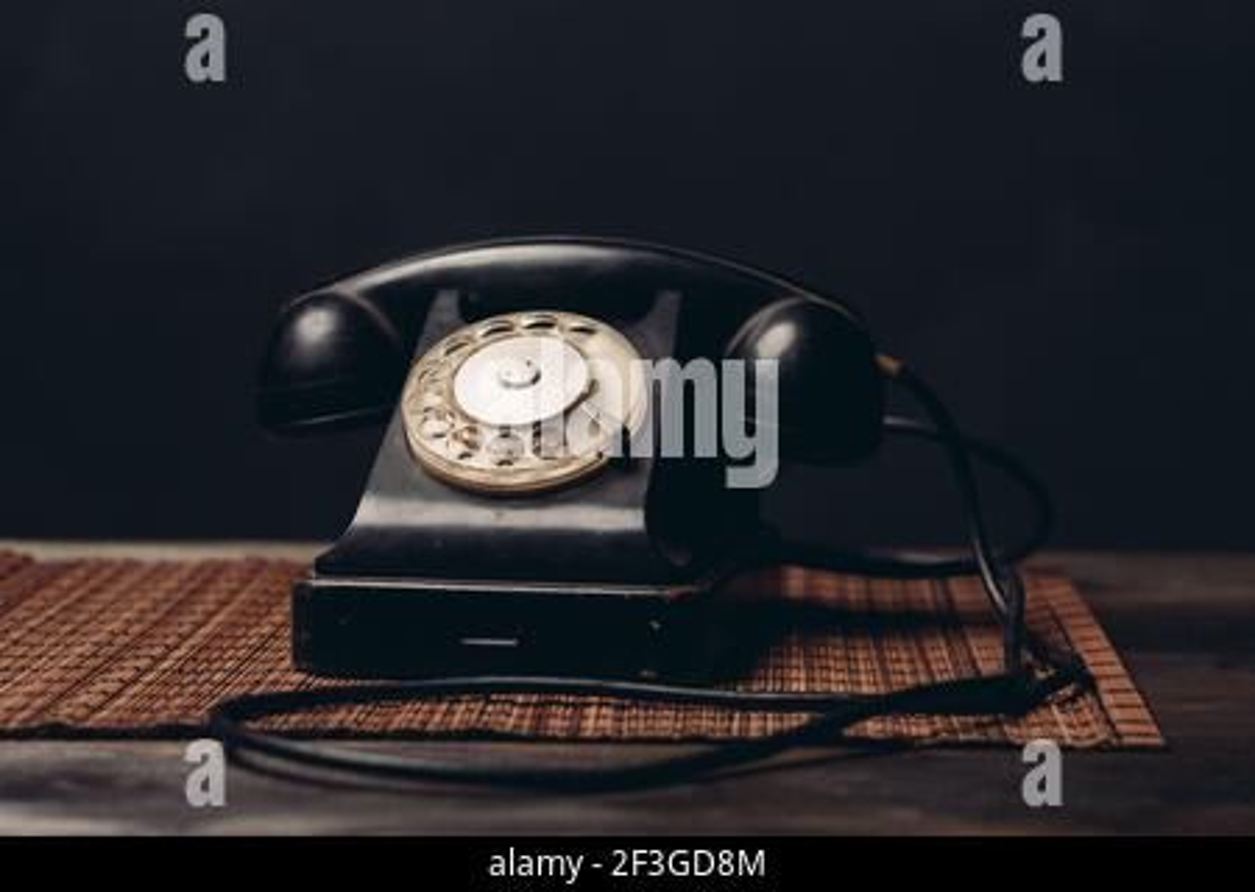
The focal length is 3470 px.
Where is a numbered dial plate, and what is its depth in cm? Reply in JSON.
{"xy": [522, 402], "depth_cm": 118.1}
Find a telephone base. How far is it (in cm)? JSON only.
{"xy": [506, 631], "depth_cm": 110.6}
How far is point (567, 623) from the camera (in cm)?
110.1
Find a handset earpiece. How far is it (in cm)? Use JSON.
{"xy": [818, 380], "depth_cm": 116.5}
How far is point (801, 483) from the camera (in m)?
1.527
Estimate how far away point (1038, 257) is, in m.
1.475
